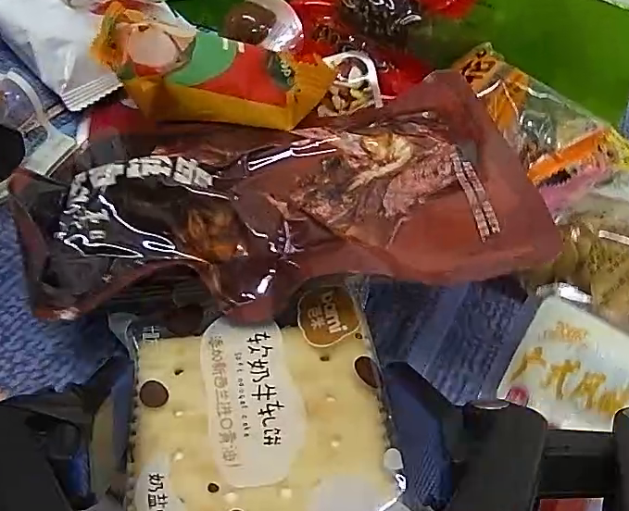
Where along the depth axis is the surface at (378, 293), counting from the camera (centimeters)?
20.4
The surface at (212, 28) nearer to the lens than the surface at (401, 499)? Reply YES or NO.
NO
Please identify which of the surface at (384, 78) and the surface at (215, 367) is nearest the camera.
surface at (215, 367)
What is the depth value of the surface at (36, 60) (centimeters)?
24.6
How far would I have to move to get from the surface at (384, 78) to the surface at (36, 60) in a straight line (centimeters)?
14.0
How far does the surface at (339, 244) lie from the point of view of this shot (centimeters)?
14.7
Straight-line distance, the surface at (215, 367) to the surface at (212, 28) (centimeters)?
22.4
